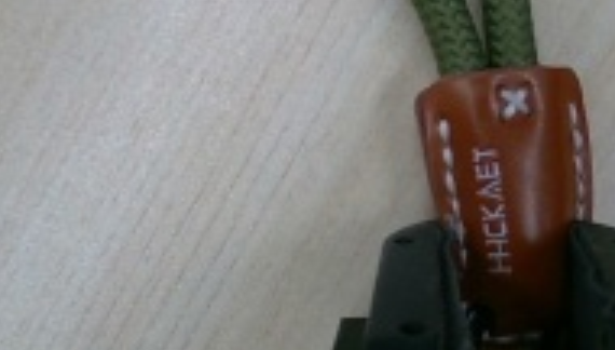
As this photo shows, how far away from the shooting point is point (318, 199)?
112mm

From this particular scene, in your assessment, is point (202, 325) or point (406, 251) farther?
point (202, 325)

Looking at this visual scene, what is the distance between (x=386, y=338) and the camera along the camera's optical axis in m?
0.069

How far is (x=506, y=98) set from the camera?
8.1 cm

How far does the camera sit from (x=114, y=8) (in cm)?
11.3

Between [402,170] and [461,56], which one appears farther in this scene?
[402,170]

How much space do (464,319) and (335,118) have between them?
0.134ft

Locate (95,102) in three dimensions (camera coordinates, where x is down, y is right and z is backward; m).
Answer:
(-0.010, -0.030, -0.114)

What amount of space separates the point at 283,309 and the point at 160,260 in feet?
0.066

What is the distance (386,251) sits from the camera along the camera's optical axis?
8.6 centimetres

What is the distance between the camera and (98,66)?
11.4 centimetres

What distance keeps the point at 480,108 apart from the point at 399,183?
3.1 centimetres

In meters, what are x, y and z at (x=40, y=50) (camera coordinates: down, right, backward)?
(-0.018, -0.038, -0.114)

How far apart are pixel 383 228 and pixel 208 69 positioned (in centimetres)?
3.6

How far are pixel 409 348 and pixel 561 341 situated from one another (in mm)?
29

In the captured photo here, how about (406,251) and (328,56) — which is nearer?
(406,251)

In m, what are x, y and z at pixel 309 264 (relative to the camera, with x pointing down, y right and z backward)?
(0.014, 0.001, -0.113)

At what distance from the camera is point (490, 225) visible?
84 millimetres

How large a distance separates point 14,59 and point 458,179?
6.9cm

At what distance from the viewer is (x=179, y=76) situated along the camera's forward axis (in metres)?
0.113

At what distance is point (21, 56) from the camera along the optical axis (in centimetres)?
11.4
